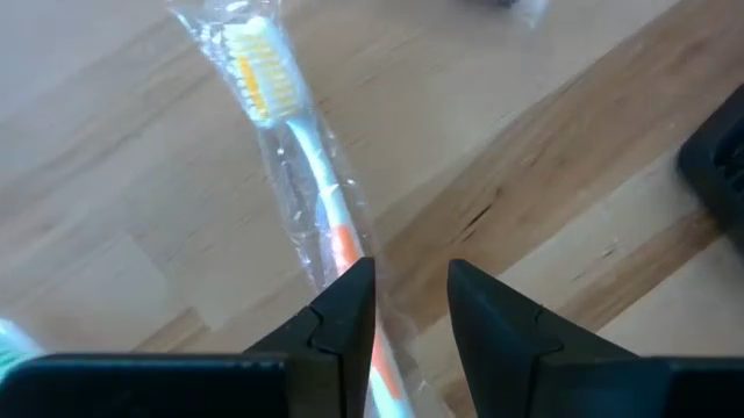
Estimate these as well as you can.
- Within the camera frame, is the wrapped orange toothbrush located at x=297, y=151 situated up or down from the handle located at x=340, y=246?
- Up
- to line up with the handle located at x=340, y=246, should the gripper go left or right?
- Left
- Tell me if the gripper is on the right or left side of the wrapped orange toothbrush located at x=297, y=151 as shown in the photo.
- Right
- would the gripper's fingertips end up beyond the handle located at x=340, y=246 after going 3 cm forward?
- Yes
